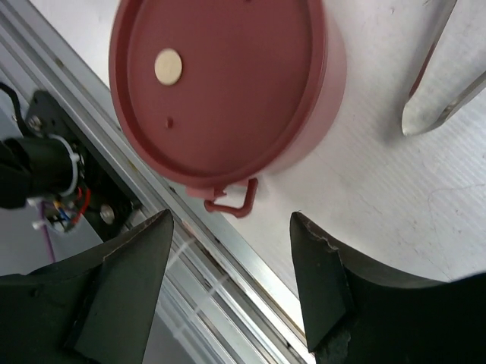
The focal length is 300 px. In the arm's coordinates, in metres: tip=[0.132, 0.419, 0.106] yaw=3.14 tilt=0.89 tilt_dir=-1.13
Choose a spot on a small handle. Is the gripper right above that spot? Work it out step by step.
Small handle: pixel (241, 211)
Going straight down, the gripper lands at: (289, 197)
Error right in the picture ≈ -0.025 m
Error up in the picture ≈ -0.008 m
Picture right, in the arm's axes = (cos(yaw), sin(yaw)) = (cos(3.14), sin(3.14)) = (-1.000, 0.002)
Picture up, in the arm's axes = (-sin(yaw), cos(yaw)) = (-0.002, -1.000)
Move = error right × picture right + error up × picture up = -0.025 × (-1.000, 0.002) + (-0.008) × (-0.002, -1.000) = (0.025, 0.008) m
Target = tip + move = (0.132, 0.419) + (0.025, 0.008) = (0.157, 0.427) m
Length of the move = √(0.025² + 0.008²) = 0.026 m
Lined up (within 0.02 m)? 0.026 ≥ 0.02, so no
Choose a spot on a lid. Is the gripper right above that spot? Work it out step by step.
Lid: pixel (216, 79)
Going straight down, the gripper lands at: (289, 197)
Error right in the picture ≈ -0.025 m
Error up in the picture ≈ 0.077 m
Picture right, in the arm's axes = (cos(yaw), sin(yaw)) = (cos(3.14), sin(3.14)) = (-1.000, 0.002)
Picture up, in the arm's axes = (-sin(yaw), cos(yaw)) = (-0.002, -1.000)
Move = error right × picture right + error up × picture up = -0.025 × (-1.000, 0.002) + 0.077 × (-0.002, -1.000) = (0.025, -0.077) m
Target = tip + move = (0.132, 0.419) + (0.025, -0.077) = (0.157, 0.342) m
Length of the move = √(0.025² + (-0.077)²) = 0.081 m
Lined up (within 0.02 m)? 0.081 ≥ 0.02, so no
